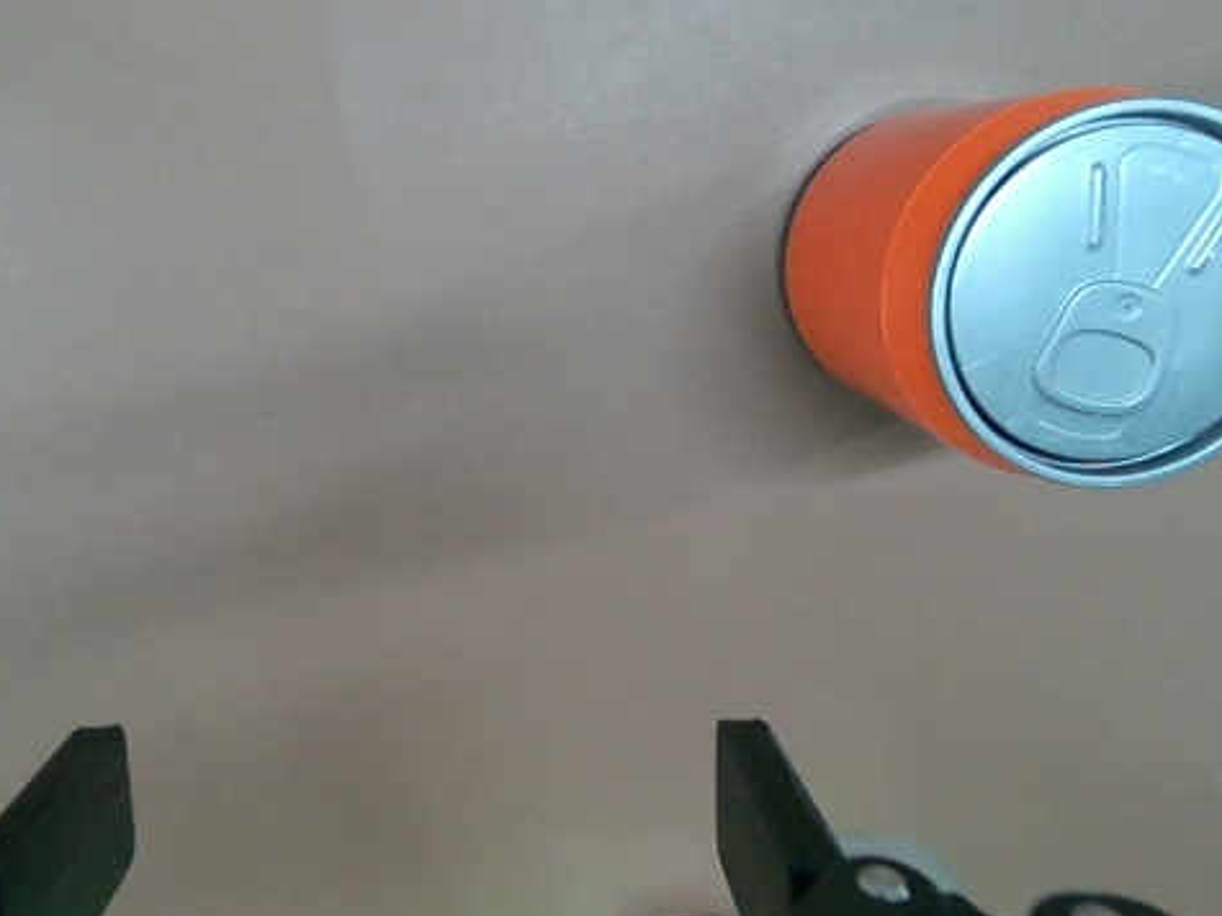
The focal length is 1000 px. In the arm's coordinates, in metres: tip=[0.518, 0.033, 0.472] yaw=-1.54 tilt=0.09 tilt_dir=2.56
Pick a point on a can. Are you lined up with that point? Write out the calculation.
Can: pixel (1058, 279)
Going straight down, the gripper lands at: (503, 327)
Offset right in the image ~ 0.238 m
Offset up in the image ~ 0.050 m
Image right, in the arm's axes = (cos(yaw), sin(yaw)) = (cos(-1.54), sin(-1.54)) = (0.031, -1.000)
Image up, in the arm's axes = (-sin(yaw), cos(yaw)) = (1.000, 0.031)
Move = offset right * image right + offset up * image up = 0.238 * (0.031, -1.000) + 0.050 * (1.000, 0.031) = (0.057, -0.236) m
Target = tip + move = (0.518, 0.033) + (0.057, -0.236) = (0.575, -0.203) m
Distance to move = sqrt(0.057**2 + (-0.236)**2) = 0.243 m
Lined up (within 0.02 m)? 0.243 >= 0.02, so no
